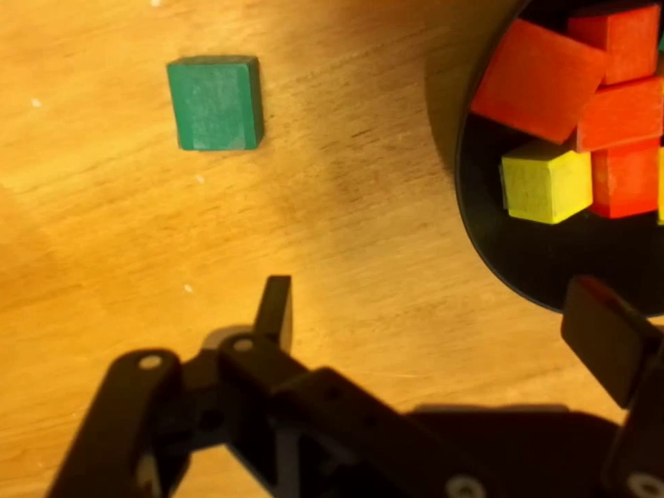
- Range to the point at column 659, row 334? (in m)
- 0.125 m
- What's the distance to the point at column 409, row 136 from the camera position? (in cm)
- 27.0 cm
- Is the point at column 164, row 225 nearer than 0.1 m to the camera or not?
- no
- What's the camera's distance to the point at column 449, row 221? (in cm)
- 29.3 cm
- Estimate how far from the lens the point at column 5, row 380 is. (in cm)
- 35.6 cm
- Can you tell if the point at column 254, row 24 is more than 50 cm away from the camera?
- no
